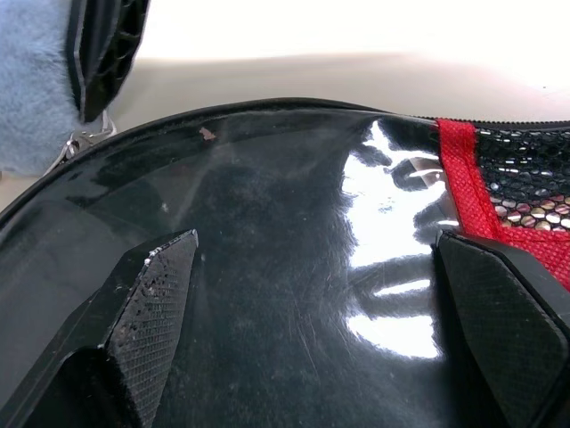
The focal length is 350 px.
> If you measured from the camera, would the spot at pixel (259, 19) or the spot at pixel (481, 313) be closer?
The spot at pixel (481, 313).
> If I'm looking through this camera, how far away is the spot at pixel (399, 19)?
Around 20.1 centimetres.
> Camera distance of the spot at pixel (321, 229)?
Around 10.8 centimetres.
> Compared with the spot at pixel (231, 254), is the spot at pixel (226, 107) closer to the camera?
Nope.
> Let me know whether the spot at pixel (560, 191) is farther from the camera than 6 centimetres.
Yep.
